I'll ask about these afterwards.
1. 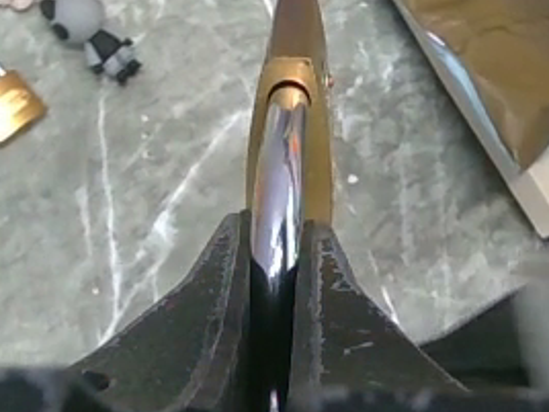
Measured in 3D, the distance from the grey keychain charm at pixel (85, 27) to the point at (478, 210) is 10.5 inches.
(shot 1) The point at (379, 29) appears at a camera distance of 20.2 inches.
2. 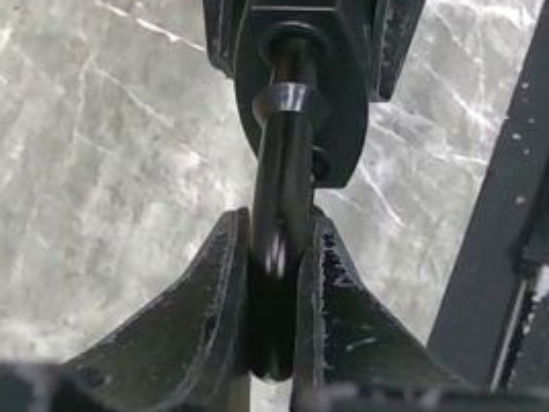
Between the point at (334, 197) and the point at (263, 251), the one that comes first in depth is the point at (263, 251).
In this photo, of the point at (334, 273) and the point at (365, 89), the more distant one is the point at (365, 89).
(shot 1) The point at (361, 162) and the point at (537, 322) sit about 12.2 inches from each other.
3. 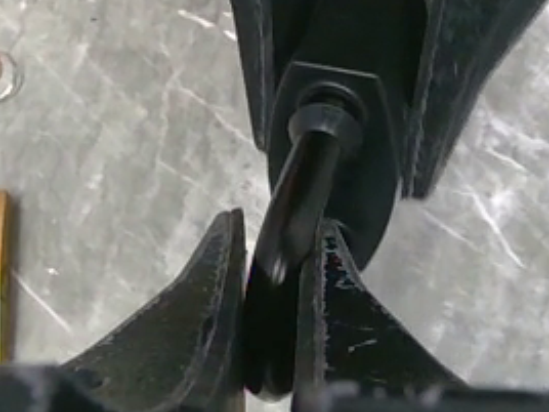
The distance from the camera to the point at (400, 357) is 3.4 inches.
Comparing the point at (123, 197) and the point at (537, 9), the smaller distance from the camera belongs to the point at (537, 9).
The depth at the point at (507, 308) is 13.1 inches.
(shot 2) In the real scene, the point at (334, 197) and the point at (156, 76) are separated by 4.1 inches, point to point.
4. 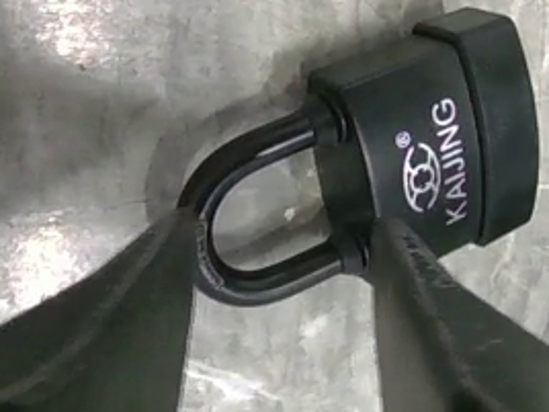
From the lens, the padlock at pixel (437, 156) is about 7.0 inches away.
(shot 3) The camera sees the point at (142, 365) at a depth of 3.3 inches.
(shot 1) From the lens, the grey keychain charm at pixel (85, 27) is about 16.1 inches away.
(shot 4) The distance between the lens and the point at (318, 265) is 7.4 inches.
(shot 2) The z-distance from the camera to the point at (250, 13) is 5.5 inches.
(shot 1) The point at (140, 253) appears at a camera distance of 16.2 inches.
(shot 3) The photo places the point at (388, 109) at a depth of 6.1 inches.
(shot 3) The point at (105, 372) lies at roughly 3.2 inches from the camera.
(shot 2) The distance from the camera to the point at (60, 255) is 14.1 inches.
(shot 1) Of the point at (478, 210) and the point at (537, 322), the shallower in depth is the point at (537, 322).
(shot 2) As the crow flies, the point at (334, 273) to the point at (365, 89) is 2.0 inches.
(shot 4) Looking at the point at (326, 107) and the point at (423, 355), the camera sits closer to the point at (423, 355).
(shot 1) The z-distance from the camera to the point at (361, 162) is 18.9 inches.
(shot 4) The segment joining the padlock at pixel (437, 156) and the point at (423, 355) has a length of 3.8 inches.
